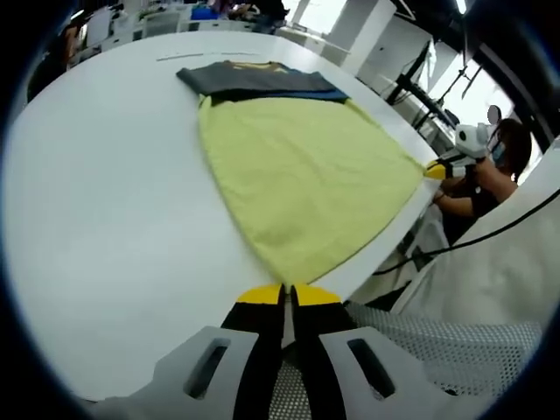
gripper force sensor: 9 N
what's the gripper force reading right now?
9 N
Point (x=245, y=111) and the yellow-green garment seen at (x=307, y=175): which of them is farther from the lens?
Point (x=245, y=111).
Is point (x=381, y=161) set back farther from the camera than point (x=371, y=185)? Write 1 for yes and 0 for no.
1
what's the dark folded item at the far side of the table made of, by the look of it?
Fabric
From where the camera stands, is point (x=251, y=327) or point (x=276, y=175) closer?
Point (x=251, y=327).
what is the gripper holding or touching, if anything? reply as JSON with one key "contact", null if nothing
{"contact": "corner of the yellow-green cloth"}
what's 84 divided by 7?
12
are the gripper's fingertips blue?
No, the fingertips are yellow.
